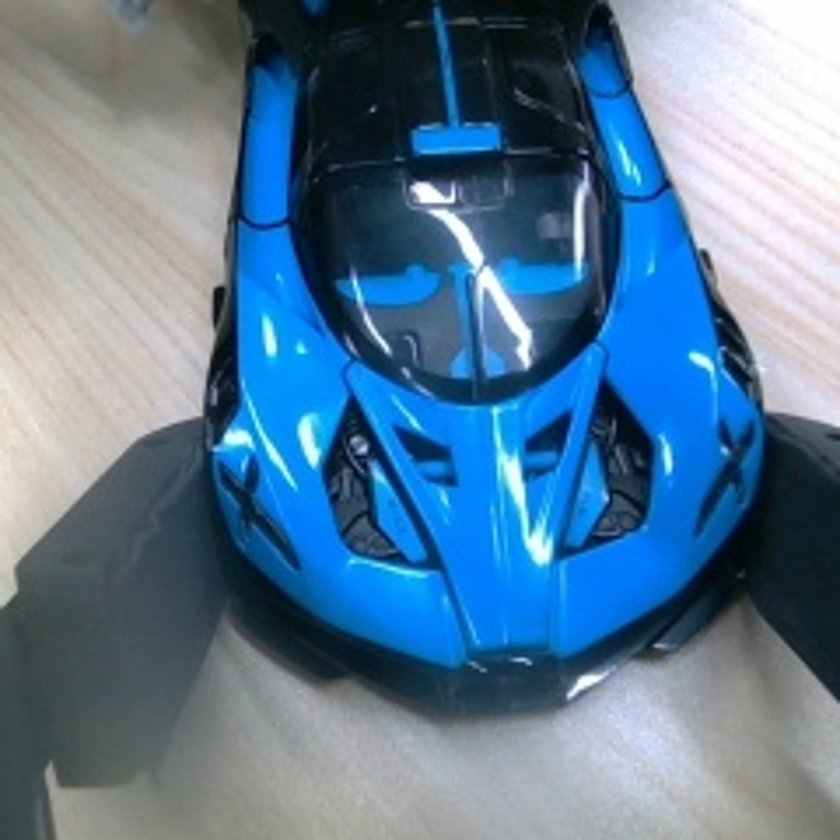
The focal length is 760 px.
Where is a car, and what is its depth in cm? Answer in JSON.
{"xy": [484, 418], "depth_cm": 9.1}
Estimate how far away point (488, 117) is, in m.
0.101
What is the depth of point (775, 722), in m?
0.094
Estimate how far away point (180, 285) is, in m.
0.131
